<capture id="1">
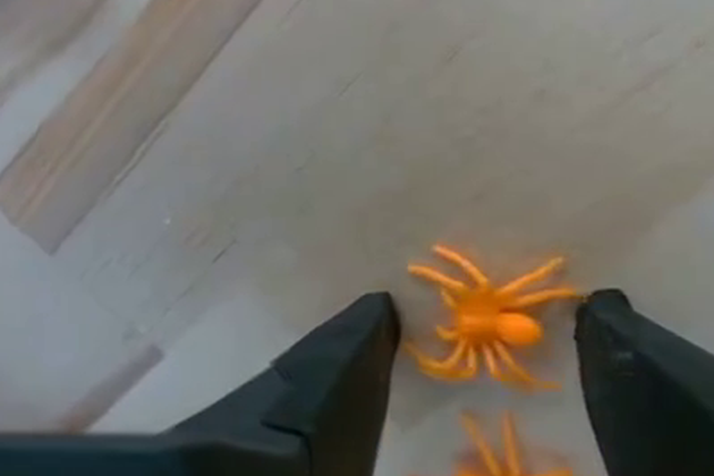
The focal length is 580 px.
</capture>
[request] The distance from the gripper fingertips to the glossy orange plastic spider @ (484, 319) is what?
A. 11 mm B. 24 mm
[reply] A
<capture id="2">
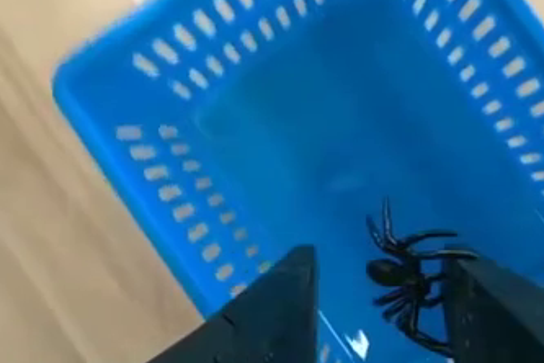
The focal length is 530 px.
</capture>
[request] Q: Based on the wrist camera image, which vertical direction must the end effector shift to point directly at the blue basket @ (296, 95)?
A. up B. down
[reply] A
